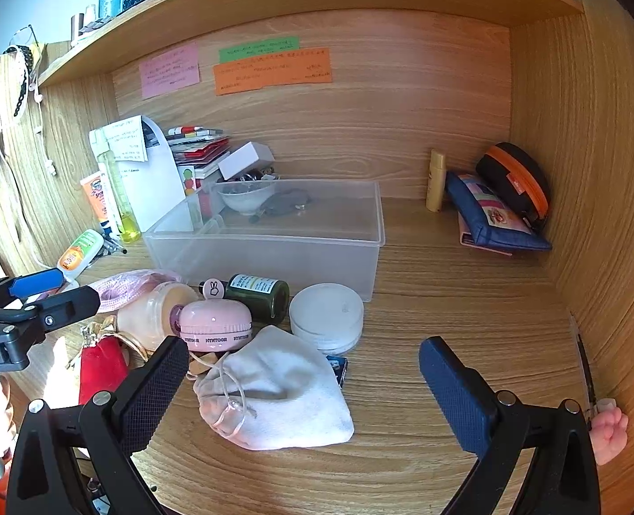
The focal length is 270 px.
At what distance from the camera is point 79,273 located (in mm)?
341

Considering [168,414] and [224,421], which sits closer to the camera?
[224,421]

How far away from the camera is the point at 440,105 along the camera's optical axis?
37.3 centimetres

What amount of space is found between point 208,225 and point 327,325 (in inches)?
10.85

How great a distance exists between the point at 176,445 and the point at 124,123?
0.410m

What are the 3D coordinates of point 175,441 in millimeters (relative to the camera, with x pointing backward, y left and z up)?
(-153, 106, -139)

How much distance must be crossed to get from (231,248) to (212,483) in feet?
0.700

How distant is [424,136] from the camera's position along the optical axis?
0.410 m

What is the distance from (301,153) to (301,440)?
0.438 metres

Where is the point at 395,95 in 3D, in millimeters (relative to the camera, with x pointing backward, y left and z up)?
(-380, -132, 264)

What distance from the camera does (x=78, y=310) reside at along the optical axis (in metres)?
0.109

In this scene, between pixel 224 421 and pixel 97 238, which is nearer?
pixel 224 421

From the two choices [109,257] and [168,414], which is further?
[109,257]

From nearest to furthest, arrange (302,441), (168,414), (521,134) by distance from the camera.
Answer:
1. (302,441)
2. (168,414)
3. (521,134)

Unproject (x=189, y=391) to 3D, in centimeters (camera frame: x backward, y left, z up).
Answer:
(-19.3, 10.6, -11.2)

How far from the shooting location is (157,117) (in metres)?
0.443

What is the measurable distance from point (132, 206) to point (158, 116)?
0.198 meters

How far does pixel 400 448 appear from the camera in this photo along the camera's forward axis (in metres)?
0.149

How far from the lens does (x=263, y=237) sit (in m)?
0.251

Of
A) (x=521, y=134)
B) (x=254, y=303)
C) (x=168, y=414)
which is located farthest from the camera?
(x=521, y=134)

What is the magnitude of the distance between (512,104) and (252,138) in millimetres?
474

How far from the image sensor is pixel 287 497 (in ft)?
0.406

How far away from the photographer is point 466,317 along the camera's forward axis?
24.4 centimetres
